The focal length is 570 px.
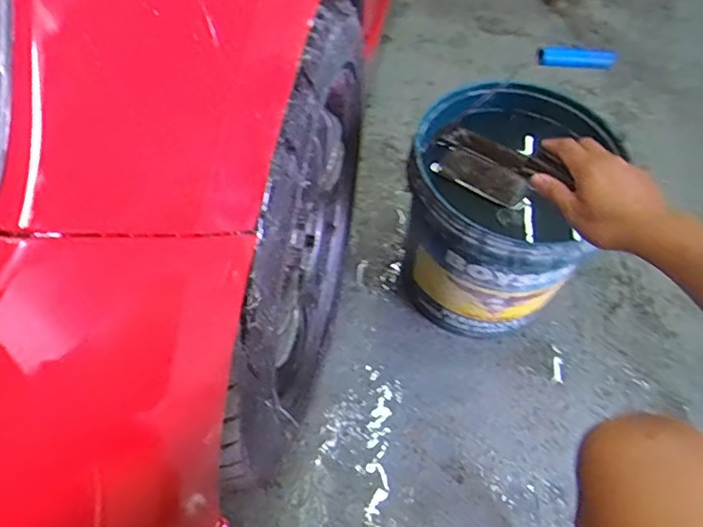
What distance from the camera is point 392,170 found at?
1221 mm

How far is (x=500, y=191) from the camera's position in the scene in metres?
0.836

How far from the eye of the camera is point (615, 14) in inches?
62.59

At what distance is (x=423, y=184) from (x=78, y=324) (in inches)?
18.45

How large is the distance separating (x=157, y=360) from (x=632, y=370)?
0.822 meters

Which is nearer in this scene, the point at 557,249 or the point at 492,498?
the point at 557,249

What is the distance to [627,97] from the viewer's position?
134.2 cm

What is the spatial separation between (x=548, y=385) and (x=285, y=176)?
2.247 feet

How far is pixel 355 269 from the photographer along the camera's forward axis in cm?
104.9

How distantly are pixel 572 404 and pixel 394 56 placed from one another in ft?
2.968

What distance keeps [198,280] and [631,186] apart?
42.3 cm

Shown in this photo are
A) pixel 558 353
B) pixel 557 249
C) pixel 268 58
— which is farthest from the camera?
pixel 558 353

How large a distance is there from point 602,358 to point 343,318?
459 mm

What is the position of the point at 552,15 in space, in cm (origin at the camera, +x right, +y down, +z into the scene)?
(55.3, -68.3, 157.7)

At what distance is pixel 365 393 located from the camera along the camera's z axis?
3.066 feet

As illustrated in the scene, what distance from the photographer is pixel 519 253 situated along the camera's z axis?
724 mm

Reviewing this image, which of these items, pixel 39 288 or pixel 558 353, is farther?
pixel 558 353

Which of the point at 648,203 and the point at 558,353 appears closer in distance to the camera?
the point at 648,203

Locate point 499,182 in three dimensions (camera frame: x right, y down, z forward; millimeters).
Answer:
(219, -121, 849)

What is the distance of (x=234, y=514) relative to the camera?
82.0cm

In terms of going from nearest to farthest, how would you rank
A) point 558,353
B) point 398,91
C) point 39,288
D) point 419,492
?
point 39,288
point 419,492
point 558,353
point 398,91

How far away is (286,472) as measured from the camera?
0.864m

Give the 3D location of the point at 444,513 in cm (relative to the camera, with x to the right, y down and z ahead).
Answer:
(13.9, 37.1, 84.5)
